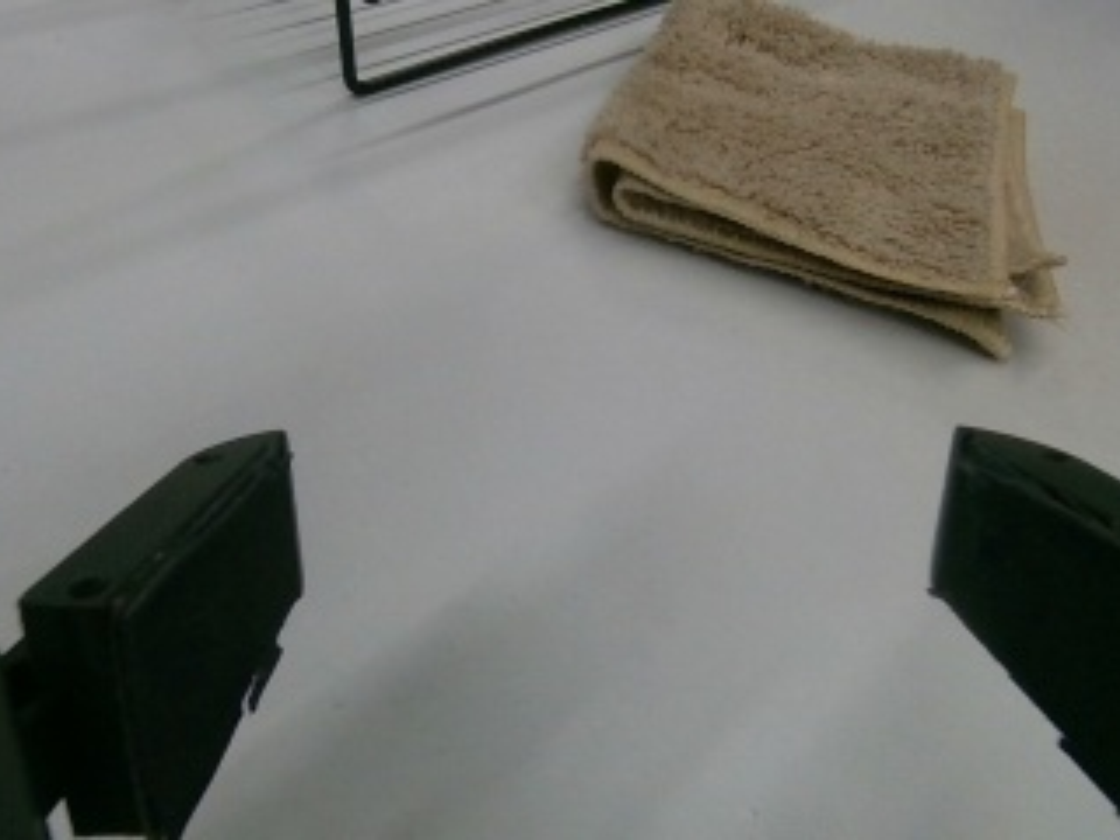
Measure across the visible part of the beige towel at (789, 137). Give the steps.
True span ≈ 12.9 cm
Endpoints: (624, 81), (1034, 222)
Span in pixels = √((1034 − 624)² + (222 − 81)²) = 434 px
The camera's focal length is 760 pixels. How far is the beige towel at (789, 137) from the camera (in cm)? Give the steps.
Distance from the camera = focal length × true span ÷ span in pixels = 760 × 12.9 ÷ 434 = 22.6 cm
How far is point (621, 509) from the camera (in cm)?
16.1
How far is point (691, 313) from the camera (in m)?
0.202
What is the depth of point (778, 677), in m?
0.143
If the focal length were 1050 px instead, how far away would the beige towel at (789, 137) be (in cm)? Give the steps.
Distance from the camera = focal length × true span ÷ span in pixels = 1050 × 12.9 ÷ 434 = 31.2 cm
